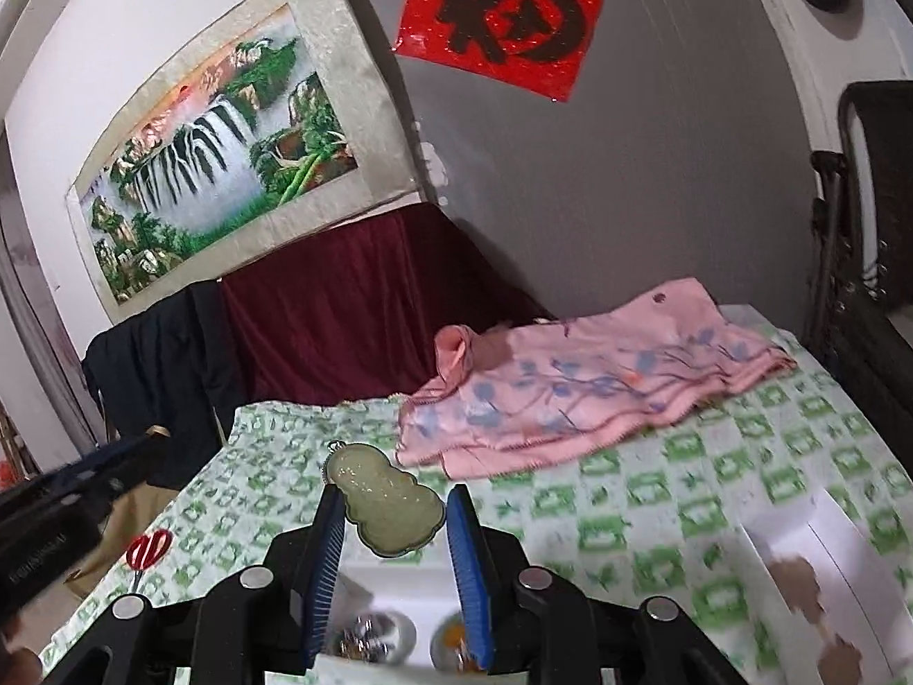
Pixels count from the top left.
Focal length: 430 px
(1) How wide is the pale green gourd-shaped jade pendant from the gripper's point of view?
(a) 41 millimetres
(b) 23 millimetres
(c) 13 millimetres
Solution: b
